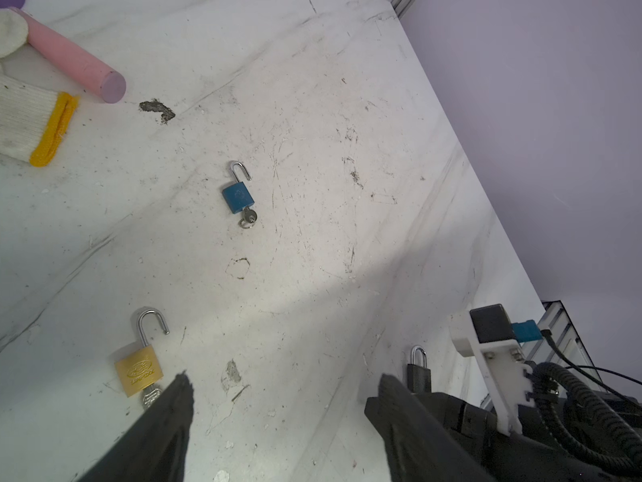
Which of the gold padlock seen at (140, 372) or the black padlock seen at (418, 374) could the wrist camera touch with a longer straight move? the black padlock
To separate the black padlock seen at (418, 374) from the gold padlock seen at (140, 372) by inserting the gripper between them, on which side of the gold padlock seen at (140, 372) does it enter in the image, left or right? right
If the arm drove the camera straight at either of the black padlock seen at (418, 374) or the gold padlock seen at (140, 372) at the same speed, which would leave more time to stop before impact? the black padlock
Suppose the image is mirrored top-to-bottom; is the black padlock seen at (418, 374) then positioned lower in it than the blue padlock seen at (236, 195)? no
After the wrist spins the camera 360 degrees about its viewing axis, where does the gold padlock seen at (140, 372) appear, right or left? left
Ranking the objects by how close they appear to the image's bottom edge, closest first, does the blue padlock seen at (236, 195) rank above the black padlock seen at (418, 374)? no
